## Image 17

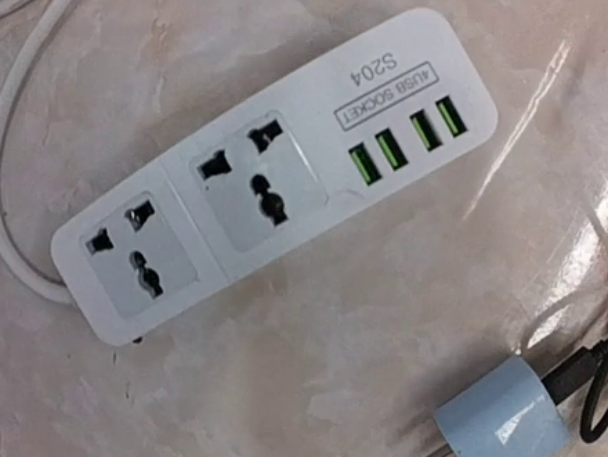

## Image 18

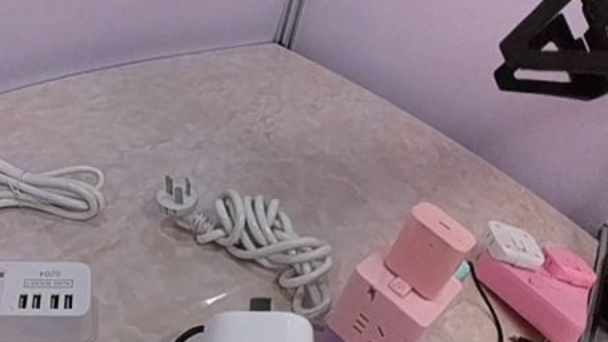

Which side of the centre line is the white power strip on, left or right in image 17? right
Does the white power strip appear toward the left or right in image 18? left
